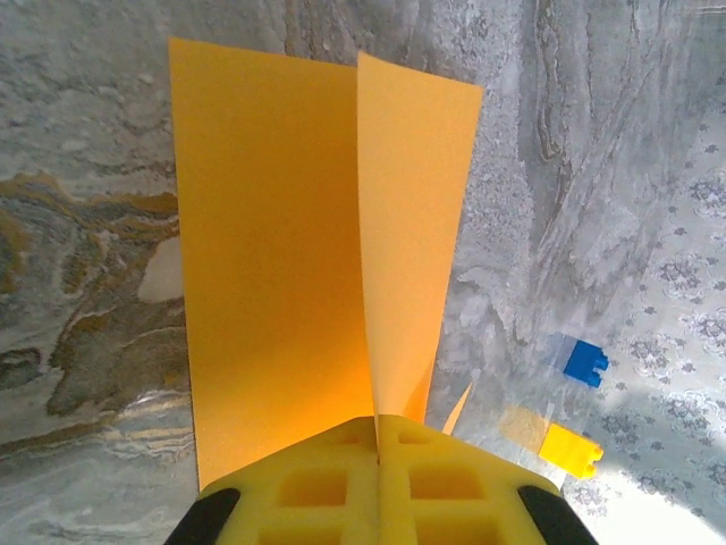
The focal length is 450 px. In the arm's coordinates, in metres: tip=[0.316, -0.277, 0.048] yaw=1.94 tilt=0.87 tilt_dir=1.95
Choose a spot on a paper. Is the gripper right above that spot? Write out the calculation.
Paper: pixel (272, 251)
Going straight down, the gripper lands at: (286, 383)
Error right in the picture ≈ 0.000 m
Error up in the picture ≈ 0.035 m
Picture right, in the arm's axes = (cos(yaw), sin(yaw)) = (cos(1.94), sin(1.94)) = (-0.361, 0.933)
Picture up, in the arm's axes = (-sin(yaw), cos(yaw)) = (-0.933, -0.361)
Move = error right × picture right + error up × picture up = 0.000 × (-0.361, 0.933) + 0.035 × (-0.933, -0.361) = (-0.033, -0.013) m
New position = tip + move = (0.316, -0.277) + (-0.033, -0.013) = (0.283, -0.290) m
Length of the move = √((-0.033)² + (-0.013)²) = 0.035 m
Lined up (within 0.02 m)? 0.035 ≥ 0.02, so no
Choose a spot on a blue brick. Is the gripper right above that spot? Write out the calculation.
Blue brick: pixel (583, 362)
Going straight down, the gripper lands at: (286, 383)
Error right in the picture ≈ 0.287 m
Error up in the picture ≈ -0.152 m (measured parallel to the ground, though from here the point appears above the landing spot)
Picture right, in the arm's axes = (cos(yaw), sin(yaw)) = (cos(1.94), sin(1.94)) = (-0.361, 0.933)
Picture up, in the arm's axes = (-sin(yaw), cos(yaw)) = (-0.933, -0.361)
Move = error right × picture right + error up × picture up = 0.287 × (-0.361, 0.933) + (-0.152) × (-0.933, -0.361) = (0.038, 0.323) m
New position = tip + move = (0.316, -0.277) + (0.038, 0.323) = (0.354, 0.046) m
Length of the move = √(0.038² + 0.323²) = 0.325 m
Lined up (within 0.02 m)? 0.325 ≥ 0.02, so no
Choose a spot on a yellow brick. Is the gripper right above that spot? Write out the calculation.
Yellow brick: pixel (570, 447)
Going straight down, the gripper lands at: (286, 383)
Error right in the picture ≈ 0.272 m
Error up in the picture ≈ -0.230 m
Picture right, in the arm's axes = (cos(yaw), sin(yaw)) = (cos(1.94), sin(1.94)) = (-0.361, 0.933)
Picture up, in the arm's axes = (-sin(yaw), cos(yaw)) = (-0.933, -0.361)
Move = error right × picture right + error up × picture up = 0.272 × (-0.361, 0.933) + (-0.230) × (-0.933, -0.361) = (0.116, 0.337) m
New position = tip + move = (0.316, -0.277) + (0.116, 0.337) = (0.432, 0.060) m
Length of the move = √(0.116² + 0.337²) = 0.356 m
Lined up (within 0.02 m)? 0.356 ≥ 0.02, so no
